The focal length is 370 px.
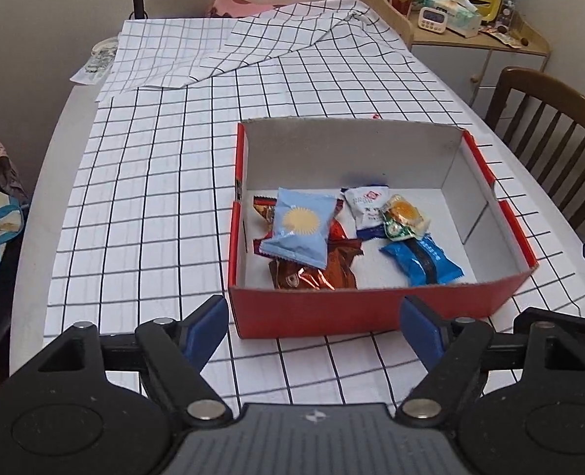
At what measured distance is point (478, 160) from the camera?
387 millimetres

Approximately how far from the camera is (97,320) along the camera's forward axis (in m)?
0.36

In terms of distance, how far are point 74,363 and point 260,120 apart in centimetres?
36.0

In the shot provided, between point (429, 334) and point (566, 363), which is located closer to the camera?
point (566, 363)

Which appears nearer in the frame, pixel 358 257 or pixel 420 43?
pixel 358 257

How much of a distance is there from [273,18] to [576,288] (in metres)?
0.88

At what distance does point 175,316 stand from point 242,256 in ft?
0.34

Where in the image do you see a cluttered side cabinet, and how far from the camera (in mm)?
[455,62], 869 mm

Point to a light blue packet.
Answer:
(301, 230)

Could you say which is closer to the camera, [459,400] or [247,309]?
[459,400]

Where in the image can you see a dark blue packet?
(422, 260)

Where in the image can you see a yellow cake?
(403, 217)

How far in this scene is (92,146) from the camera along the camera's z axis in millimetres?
529

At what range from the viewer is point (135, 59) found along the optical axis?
697 mm

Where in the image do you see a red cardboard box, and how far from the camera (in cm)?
[367,310], 31.0 cm

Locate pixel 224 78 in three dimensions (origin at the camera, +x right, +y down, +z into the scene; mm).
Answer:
(-136, -309, 662)

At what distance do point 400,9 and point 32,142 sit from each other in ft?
4.13

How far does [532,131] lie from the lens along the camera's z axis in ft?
2.89

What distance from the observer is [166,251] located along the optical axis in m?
0.42

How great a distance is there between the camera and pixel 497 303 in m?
0.34

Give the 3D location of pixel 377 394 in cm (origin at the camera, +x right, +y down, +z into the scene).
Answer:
(8.1, 15.5, 32.8)

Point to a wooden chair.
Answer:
(562, 143)

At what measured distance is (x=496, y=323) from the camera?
37.3 cm
